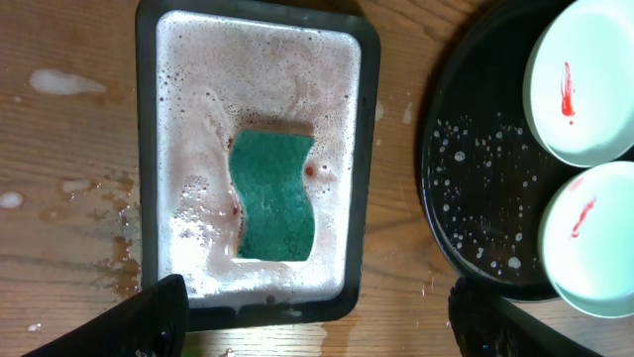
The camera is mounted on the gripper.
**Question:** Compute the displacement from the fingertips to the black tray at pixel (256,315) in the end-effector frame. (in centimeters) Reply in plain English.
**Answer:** Estimate: 5.9 cm to the left, 17.3 cm down and 14.1 cm forward.

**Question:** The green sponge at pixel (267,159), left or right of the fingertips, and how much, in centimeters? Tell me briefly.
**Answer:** Looks like 4.4 cm to the left.

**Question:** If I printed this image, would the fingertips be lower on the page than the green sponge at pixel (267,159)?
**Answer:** Yes.

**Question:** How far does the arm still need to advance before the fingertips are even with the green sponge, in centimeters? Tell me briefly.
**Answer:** Around 18.0 cm to go.

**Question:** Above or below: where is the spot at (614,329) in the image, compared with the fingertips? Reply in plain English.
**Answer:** The spot at (614,329) appears below the fingertips in the image.

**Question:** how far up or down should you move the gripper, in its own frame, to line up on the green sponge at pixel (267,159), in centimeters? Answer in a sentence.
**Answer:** The up/down move of the end effector in its own frame that lines it up with the green sponge at pixel (267,159) is 3.2 cm down.

